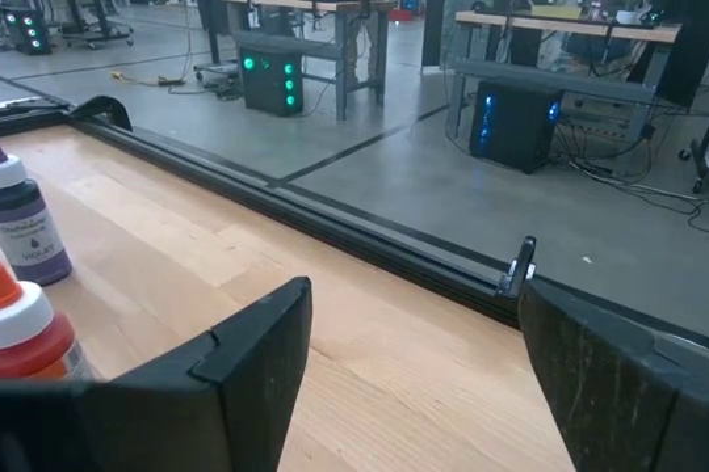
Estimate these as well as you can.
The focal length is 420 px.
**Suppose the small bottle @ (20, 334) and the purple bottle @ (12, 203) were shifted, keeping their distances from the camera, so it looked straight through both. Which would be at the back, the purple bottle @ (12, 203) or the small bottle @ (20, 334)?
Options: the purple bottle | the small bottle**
the purple bottle

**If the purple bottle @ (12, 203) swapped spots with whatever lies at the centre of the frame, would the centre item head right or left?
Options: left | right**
left

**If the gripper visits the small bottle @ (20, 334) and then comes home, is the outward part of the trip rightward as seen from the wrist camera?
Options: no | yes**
no

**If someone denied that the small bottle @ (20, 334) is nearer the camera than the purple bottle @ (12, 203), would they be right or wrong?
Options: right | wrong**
wrong

